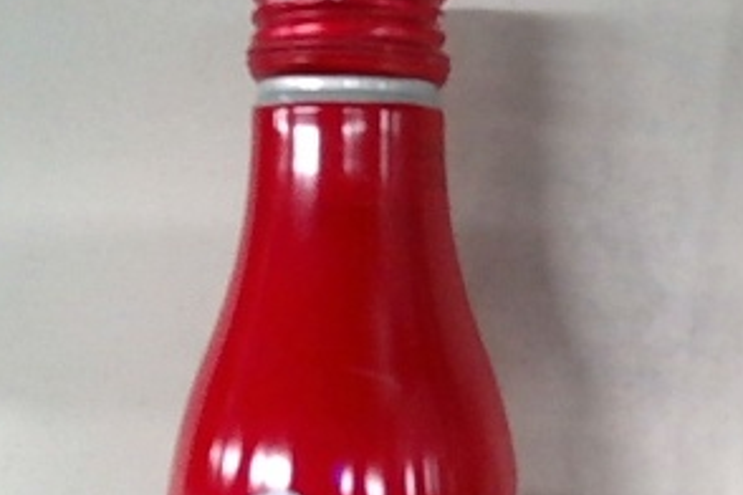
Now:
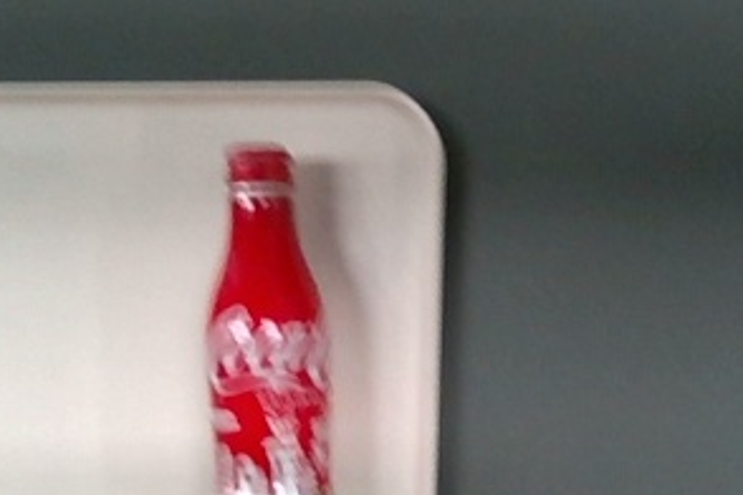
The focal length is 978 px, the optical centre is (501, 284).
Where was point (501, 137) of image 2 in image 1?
out of view
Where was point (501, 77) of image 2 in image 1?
out of view
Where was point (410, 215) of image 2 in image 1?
out of view
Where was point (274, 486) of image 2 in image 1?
out of view
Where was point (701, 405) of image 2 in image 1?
out of view
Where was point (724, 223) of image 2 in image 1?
out of view
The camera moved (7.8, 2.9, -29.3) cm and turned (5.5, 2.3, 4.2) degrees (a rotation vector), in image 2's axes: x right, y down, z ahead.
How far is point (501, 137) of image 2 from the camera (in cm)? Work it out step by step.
Same point in image 1: out of view, so can't triangulate
Depth by eye ≈ 45.4 cm
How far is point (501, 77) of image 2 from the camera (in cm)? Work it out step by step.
Same point in image 1: out of view, so can't triangulate
Depth by eye ≈ 45.5 cm
